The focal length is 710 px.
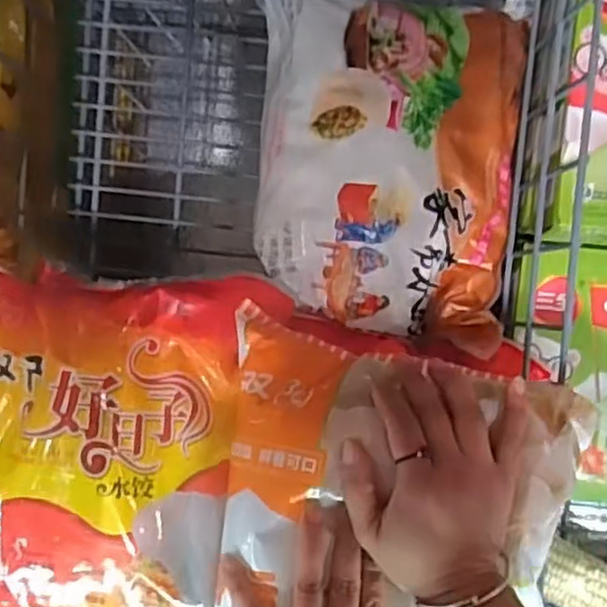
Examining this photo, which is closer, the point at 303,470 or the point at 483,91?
the point at 303,470

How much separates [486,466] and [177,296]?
9.45 inches

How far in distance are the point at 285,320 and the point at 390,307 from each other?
0.289ft

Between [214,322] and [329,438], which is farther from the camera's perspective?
[214,322]

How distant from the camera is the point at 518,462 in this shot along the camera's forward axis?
424 millimetres

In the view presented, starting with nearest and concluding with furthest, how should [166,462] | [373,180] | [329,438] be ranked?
[329,438], [166,462], [373,180]

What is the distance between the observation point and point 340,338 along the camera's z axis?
555 mm

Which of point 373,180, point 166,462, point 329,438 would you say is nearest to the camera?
point 329,438

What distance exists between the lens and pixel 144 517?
47.7cm

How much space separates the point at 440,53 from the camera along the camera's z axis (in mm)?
554

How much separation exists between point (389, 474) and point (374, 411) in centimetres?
4.2

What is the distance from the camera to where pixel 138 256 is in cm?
93.2

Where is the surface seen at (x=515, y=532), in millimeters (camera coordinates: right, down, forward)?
(131, 142, 429)

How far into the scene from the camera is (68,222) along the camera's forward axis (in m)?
0.707

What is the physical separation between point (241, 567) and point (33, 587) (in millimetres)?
159

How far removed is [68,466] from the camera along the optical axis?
0.474 metres

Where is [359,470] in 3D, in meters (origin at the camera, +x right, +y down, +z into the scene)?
(0.034, 0.102, 0.426)

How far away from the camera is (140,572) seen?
0.472m

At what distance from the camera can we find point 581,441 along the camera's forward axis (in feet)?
1.487

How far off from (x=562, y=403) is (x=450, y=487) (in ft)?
0.321

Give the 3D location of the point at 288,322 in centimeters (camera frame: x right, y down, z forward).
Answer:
(-1.1, 1.5, 53.5)

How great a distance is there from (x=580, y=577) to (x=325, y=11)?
501 millimetres

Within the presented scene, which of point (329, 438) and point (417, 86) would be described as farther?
point (417, 86)
